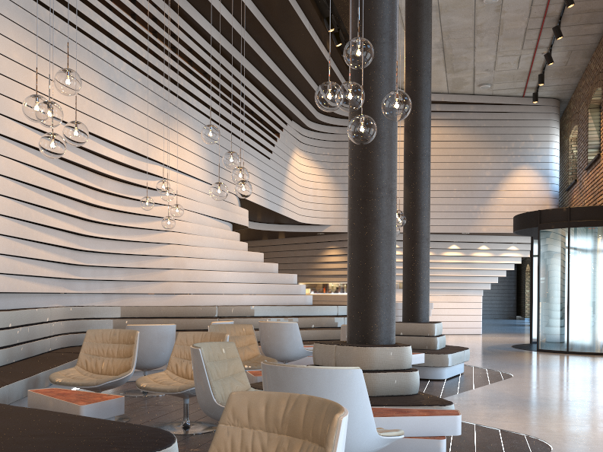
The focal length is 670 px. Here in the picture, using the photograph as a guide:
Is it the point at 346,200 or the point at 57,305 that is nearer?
the point at 57,305

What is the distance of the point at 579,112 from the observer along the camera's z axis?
16144 mm

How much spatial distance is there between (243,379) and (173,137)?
19.4ft

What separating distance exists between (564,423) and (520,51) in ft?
34.4

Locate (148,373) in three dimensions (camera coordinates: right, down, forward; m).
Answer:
(-1.91, 1.83, 8.20)

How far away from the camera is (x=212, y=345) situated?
444cm

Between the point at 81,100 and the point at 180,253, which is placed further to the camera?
the point at 180,253

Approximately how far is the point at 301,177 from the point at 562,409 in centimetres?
1127

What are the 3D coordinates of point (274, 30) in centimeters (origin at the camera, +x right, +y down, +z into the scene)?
(-49, -342, 1227)

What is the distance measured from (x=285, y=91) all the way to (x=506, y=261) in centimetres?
808

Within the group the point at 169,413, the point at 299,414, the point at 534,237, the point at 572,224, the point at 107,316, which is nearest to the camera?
the point at 299,414

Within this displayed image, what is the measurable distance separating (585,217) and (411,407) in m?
9.61

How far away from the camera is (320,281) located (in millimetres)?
18726

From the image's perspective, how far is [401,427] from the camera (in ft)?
12.7

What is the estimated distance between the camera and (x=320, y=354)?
5.06 meters

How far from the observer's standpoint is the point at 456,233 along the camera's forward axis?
58.2ft

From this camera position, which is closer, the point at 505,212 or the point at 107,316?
the point at 107,316

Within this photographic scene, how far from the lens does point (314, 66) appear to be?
1422cm

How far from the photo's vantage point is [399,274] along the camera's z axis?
18151 millimetres

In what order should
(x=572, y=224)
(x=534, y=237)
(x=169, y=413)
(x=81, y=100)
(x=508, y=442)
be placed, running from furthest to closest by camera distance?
(x=534, y=237) > (x=572, y=224) > (x=81, y=100) > (x=169, y=413) > (x=508, y=442)

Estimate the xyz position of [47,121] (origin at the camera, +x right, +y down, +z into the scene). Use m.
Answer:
(-1.59, -0.65, 4.26)

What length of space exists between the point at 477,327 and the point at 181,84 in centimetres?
1199

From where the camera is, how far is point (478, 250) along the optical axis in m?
18.4
